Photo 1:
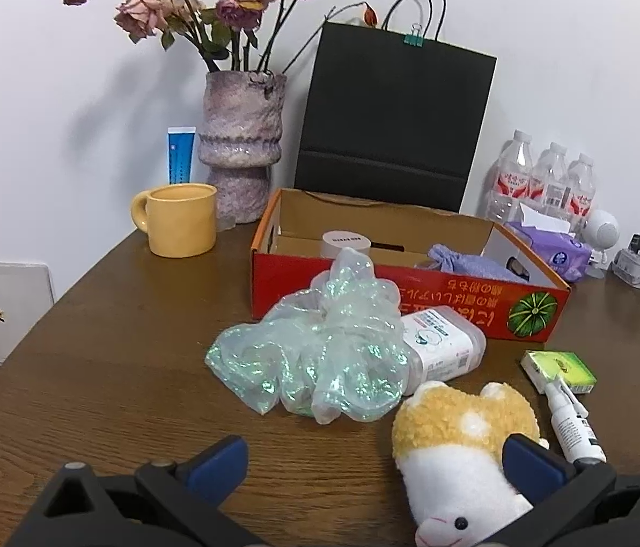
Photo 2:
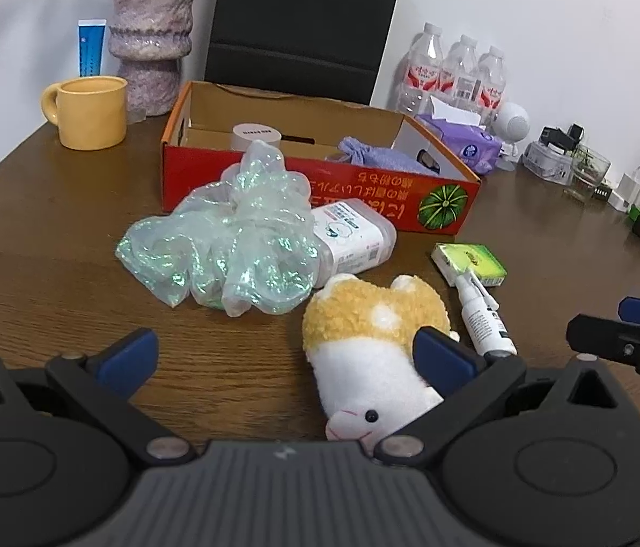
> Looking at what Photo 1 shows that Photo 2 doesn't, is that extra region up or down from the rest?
up
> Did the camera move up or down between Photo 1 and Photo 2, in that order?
down
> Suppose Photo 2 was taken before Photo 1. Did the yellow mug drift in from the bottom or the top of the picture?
the top
